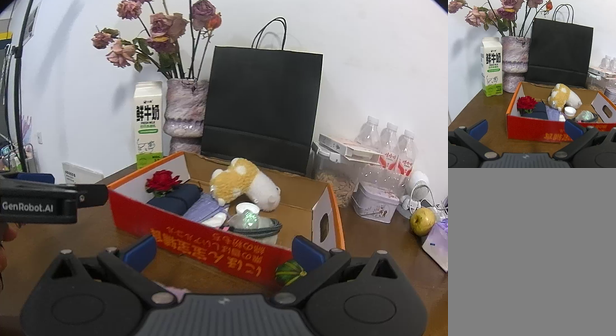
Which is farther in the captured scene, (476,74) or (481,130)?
(476,74)

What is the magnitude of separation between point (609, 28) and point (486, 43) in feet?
2.05

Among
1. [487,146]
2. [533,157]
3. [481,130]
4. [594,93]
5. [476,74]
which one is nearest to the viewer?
[533,157]

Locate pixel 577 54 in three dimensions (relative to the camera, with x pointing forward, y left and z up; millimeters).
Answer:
(457, -187, 122)

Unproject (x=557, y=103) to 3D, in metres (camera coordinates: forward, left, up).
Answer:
(0.368, -0.082, -0.062)

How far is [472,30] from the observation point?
534 mm

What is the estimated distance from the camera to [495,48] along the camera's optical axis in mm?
418

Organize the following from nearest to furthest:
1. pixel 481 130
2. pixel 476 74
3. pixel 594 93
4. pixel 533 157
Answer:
pixel 533 157 < pixel 481 130 < pixel 594 93 < pixel 476 74

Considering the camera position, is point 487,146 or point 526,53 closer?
point 487,146

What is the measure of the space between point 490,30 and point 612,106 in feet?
2.04

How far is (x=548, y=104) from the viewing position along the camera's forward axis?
443mm

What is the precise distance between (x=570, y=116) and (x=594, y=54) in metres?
0.39

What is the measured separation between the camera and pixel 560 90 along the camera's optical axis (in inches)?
15.74

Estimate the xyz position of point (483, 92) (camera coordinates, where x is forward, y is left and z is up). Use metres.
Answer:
(0.493, 0.213, -0.036)

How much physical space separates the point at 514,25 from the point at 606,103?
1.436ft

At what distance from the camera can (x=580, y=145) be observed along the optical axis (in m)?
0.07

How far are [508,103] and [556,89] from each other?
181 millimetres

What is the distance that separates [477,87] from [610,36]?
809mm

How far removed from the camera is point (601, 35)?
53.0 cm

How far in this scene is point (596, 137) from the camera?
8.0 cm

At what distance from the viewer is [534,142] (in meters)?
0.26

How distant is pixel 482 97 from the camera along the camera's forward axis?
44.7cm

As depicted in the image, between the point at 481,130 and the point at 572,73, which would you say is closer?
the point at 481,130
